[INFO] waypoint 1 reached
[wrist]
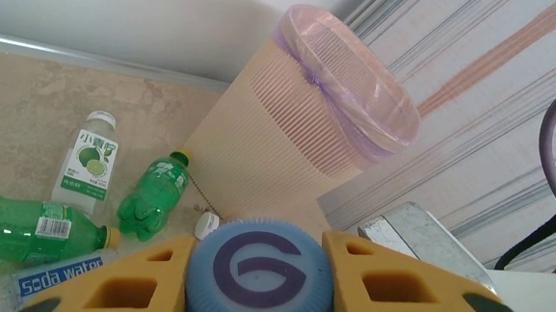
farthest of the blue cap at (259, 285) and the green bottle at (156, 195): The green bottle.
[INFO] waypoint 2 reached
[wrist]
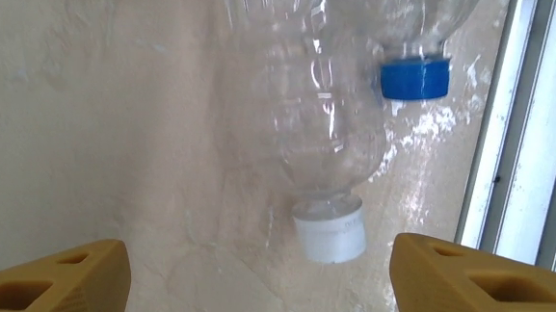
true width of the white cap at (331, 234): 2.9 cm.
